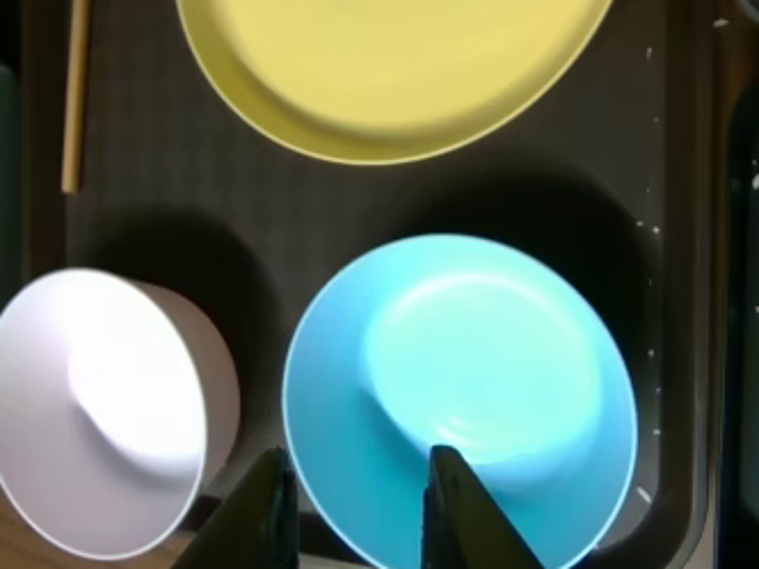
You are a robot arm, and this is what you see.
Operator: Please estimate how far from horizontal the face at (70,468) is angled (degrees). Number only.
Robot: 69
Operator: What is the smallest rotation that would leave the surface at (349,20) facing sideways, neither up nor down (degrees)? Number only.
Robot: 88
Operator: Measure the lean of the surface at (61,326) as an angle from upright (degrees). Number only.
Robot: 30
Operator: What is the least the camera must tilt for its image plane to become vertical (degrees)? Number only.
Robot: 69
